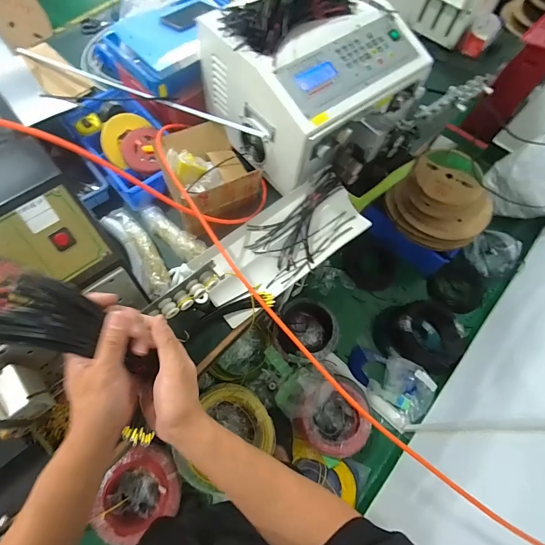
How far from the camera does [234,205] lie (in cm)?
82.7

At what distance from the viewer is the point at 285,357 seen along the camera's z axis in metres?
1.482

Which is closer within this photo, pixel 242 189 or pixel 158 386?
pixel 158 386

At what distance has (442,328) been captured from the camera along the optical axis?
5.084 feet

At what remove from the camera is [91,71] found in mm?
1101

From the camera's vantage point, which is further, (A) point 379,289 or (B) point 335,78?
(A) point 379,289

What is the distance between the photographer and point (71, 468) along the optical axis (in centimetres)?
30.7

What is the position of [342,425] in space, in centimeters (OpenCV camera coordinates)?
(26.9, 60.0, 132.5)

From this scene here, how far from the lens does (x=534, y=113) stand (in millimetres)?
2117

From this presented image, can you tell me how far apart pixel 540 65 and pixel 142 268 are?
2.207 m

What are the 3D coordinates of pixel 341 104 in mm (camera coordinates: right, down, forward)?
(144, -359, 740)

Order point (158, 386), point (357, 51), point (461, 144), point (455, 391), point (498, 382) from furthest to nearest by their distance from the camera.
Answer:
point (461, 144) → point (455, 391) → point (498, 382) → point (357, 51) → point (158, 386)

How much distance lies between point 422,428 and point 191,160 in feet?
4.083

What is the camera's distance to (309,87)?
740mm

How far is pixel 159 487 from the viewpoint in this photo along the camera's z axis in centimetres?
120.8

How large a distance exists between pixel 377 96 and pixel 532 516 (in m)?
0.953

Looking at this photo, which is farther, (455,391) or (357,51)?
(455,391)

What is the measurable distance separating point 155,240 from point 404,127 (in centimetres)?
75.9

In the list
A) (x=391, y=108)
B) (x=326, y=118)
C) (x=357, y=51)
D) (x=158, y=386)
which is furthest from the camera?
(x=391, y=108)

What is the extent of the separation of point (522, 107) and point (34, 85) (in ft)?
8.316

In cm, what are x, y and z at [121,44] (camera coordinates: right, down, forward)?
(-41.7, -62.3, 89.3)

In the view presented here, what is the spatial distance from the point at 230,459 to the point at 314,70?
0.769 metres

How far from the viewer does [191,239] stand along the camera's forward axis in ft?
2.643
